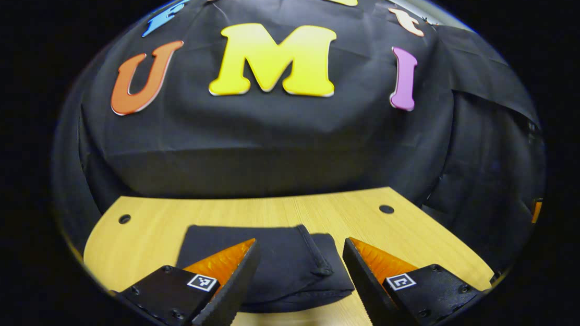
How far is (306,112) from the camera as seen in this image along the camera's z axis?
0.46m

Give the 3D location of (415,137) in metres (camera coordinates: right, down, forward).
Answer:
(0.524, -0.133, 0.552)

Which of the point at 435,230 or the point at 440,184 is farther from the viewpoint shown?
the point at 440,184

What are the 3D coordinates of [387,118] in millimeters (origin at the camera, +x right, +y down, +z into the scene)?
(341, -190, 505)

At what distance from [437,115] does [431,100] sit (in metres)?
0.09

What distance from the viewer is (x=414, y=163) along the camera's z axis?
60.4cm

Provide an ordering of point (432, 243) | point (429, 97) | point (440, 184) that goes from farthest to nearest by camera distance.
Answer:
1. point (440, 184)
2. point (429, 97)
3. point (432, 243)

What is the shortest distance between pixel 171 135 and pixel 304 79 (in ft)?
1.42

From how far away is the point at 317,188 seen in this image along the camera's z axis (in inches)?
22.30

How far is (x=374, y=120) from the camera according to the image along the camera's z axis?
1.645ft

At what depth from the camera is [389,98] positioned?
1.529 feet

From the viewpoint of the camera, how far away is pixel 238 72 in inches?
15.68

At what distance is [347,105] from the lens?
46.9 cm

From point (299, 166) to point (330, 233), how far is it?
9.86 inches

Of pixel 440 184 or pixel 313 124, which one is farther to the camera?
pixel 440 184

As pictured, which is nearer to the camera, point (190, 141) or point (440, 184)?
point (190, 141)

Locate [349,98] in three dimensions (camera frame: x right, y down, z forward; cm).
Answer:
(18.0, -23.3, 46.3)

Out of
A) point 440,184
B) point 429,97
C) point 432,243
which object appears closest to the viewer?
point 432,243

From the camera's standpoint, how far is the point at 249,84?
0.42m

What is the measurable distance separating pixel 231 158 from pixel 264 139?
0.12 m

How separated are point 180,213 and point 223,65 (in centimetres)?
50.7

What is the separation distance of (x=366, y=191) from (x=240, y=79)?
24.66 inches

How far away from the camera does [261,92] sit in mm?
430
